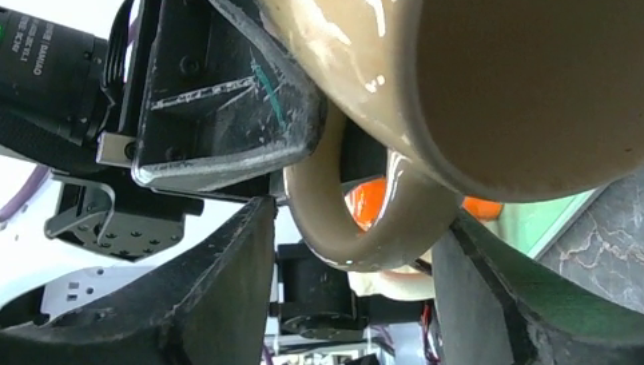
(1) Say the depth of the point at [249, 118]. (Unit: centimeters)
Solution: 15.2
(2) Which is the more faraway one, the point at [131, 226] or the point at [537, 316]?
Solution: point at [131, 226]
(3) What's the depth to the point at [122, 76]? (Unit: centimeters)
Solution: 25.8
